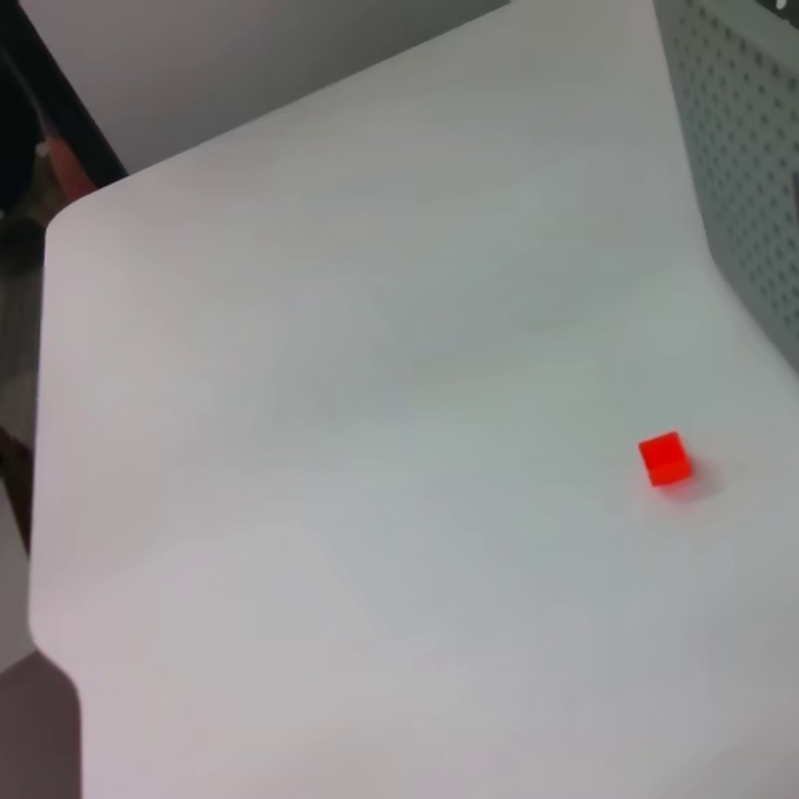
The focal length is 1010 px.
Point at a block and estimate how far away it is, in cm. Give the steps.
Pixel: (665, 460)
Edges: (660, 435), (675, 486)
Span in pixels = sqrt((675 - 660)^2 + (486 - 435)^2) = 53 px
Actual span: about 2.0 cm
Depth = focal length * actual span / span in pixels = 1010 * 2.0 / 53 = 38.1 cm
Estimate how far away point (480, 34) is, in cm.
71.3
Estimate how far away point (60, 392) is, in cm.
55.5
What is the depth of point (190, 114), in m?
0.840
